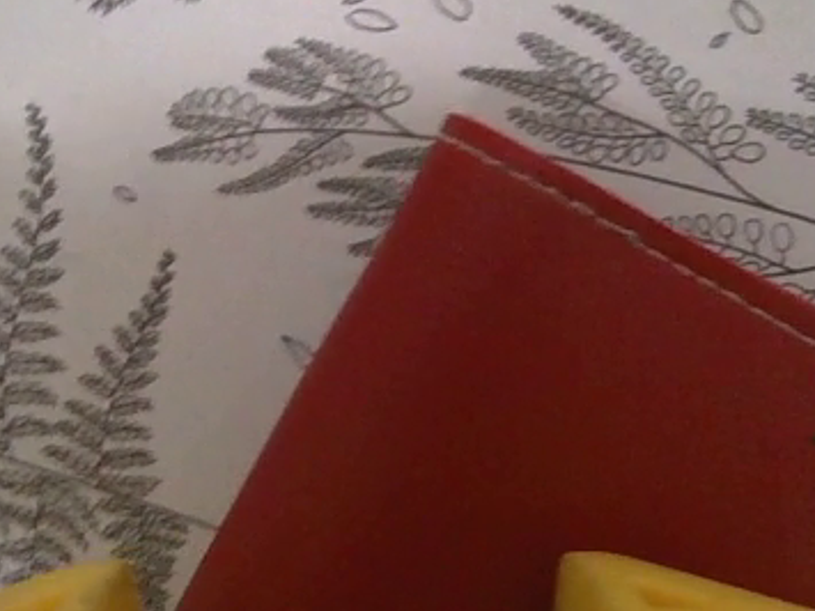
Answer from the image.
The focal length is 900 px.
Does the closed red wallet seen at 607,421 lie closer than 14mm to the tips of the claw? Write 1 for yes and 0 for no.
0

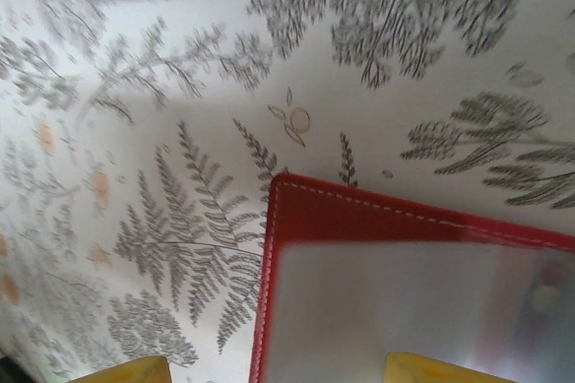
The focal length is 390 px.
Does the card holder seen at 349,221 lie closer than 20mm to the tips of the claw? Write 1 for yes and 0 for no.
0

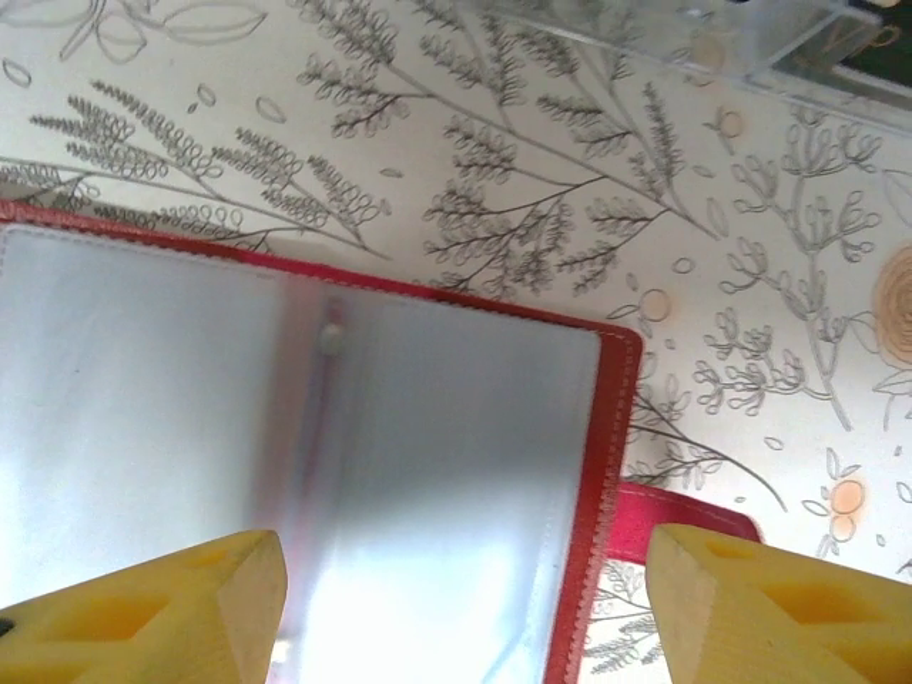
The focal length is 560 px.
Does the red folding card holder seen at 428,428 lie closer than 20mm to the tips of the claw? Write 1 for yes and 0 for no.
0

